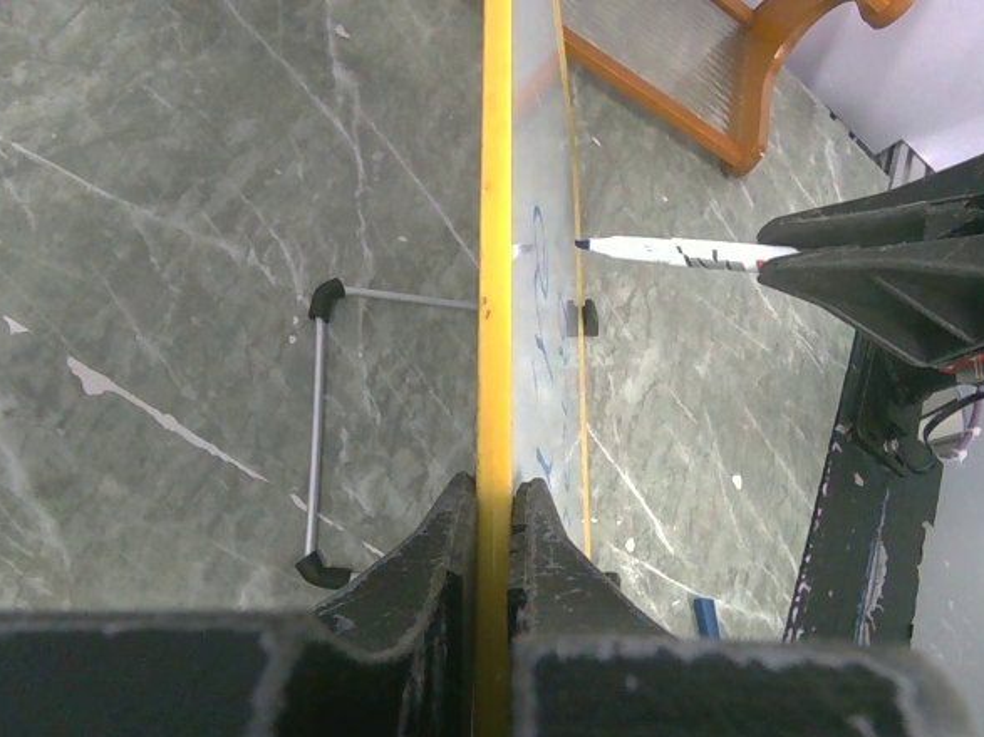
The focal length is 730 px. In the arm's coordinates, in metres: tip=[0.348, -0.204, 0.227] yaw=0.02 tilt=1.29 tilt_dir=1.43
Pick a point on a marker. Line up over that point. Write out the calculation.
Marker: at (714, 255)
Spot straight below the gripper: (287, 589)
Gap right in the picture ≈ 0.099 m
Gap up in the picture ≈ 0.107 m
Picture right, in the arm's axes = (cos(yaw), sin(yaw)) = (cos(0.02), sin(0.02)) = (1.000, 0.020)
Picture up, in the arm's axes = (-sin(yaw), cos(yaw)) = (-0.020, 1.000)
Move = gap right × picture right + gap up × picture up = 0.099 × (1.000, 0.020) + 0.107 × (-0.020, 1.000) = (0.097, 0.109) m
Goal = tip + move = (0.348, -0.204) + (0.097, 0.109) = (0.445, -0.095) m
Distance to move = √(0.097² + 0.109²) = 0.146 m
Already lined up (within 0.02 m)? 0.146 ≥ 0.02, so no
